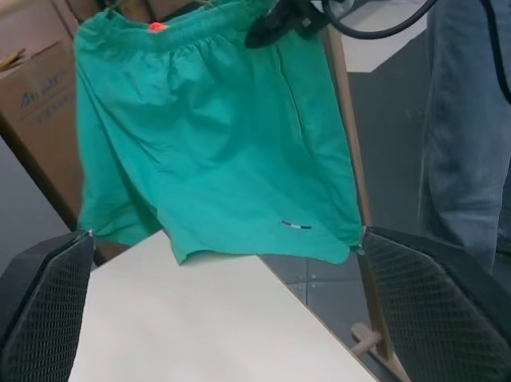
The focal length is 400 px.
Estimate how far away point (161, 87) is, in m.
0.490
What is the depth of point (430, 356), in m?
0.078
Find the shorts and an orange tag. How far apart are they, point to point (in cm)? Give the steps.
Shorts: at (208, 134), depth ≈ 51.8 cm
Orange tag: at (155, 26), depth ≈ 47.5 cm
Gap across the image ≈ 13.9 cm
Depth gap = 51.8 − 47.5 = 4.3 cm
Distance = √(gap across the image² + depth gap²) = √(13.9² + 4.3²) = 14.5 cm
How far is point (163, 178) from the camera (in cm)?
53.7
